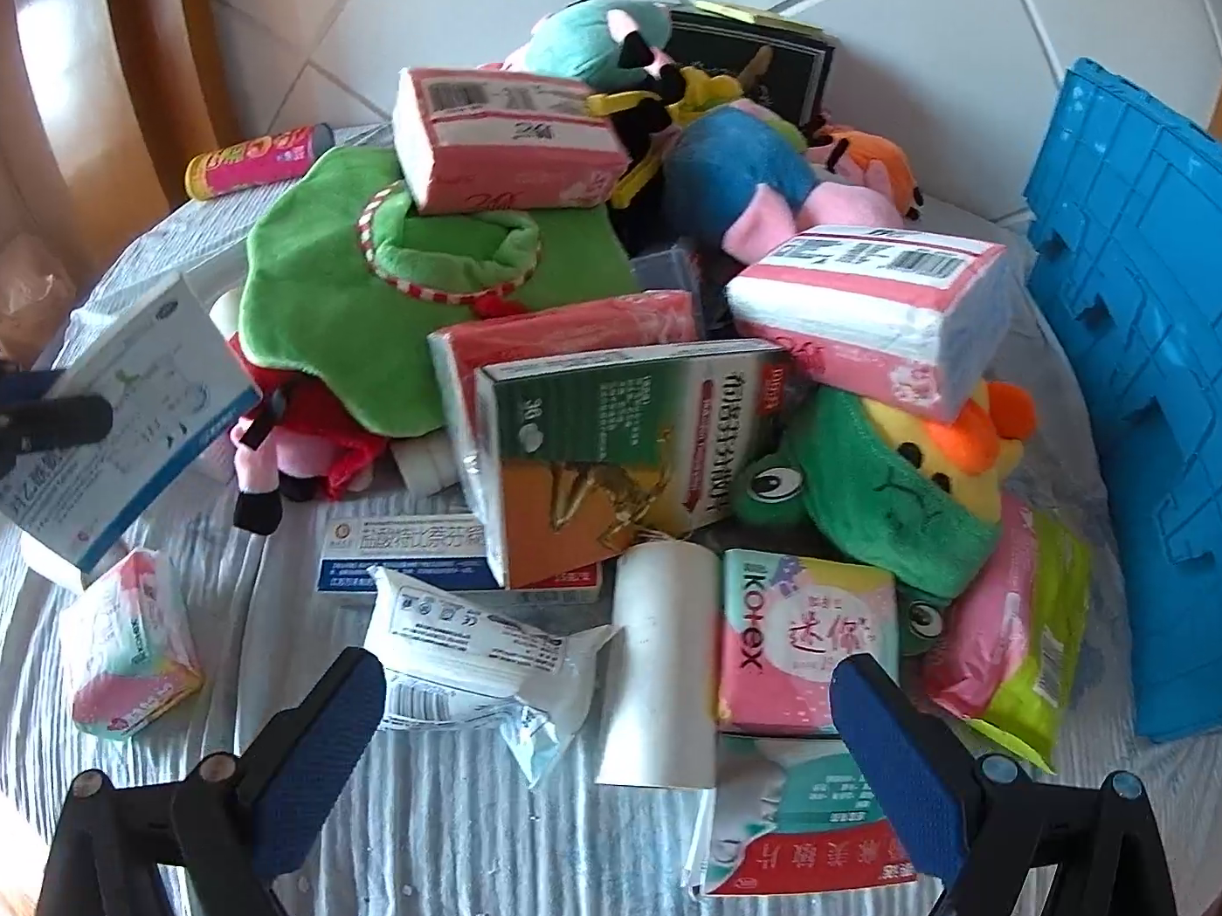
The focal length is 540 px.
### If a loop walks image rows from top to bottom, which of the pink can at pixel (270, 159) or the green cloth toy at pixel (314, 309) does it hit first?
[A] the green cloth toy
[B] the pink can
B

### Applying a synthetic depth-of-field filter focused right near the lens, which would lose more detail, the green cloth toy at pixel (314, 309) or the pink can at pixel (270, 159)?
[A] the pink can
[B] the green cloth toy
A

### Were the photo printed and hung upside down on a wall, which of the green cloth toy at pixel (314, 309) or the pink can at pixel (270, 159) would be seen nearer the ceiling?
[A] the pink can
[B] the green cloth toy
B

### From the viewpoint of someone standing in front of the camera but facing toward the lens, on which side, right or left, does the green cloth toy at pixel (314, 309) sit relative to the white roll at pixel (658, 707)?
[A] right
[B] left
A

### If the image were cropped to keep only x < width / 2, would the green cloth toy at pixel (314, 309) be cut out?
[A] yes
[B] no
B

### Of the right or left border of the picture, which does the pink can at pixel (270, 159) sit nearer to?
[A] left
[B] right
A

